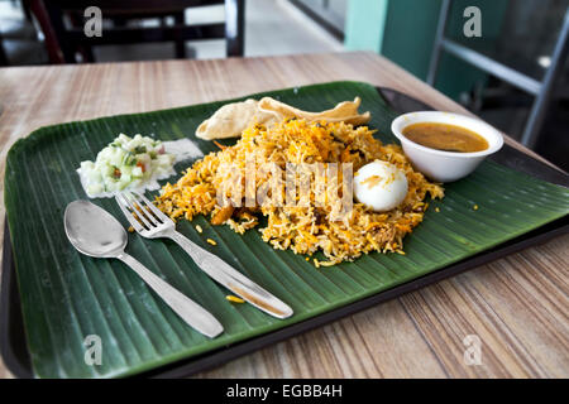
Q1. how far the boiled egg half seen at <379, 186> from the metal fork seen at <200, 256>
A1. roughly 0.165 m

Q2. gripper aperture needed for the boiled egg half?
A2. Just about 0.043 m.

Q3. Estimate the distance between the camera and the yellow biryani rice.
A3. Its depth is about 0.461 m.

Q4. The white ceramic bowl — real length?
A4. Maybe 0.095 m.

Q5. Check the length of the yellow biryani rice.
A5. I'd say 0.242 m.

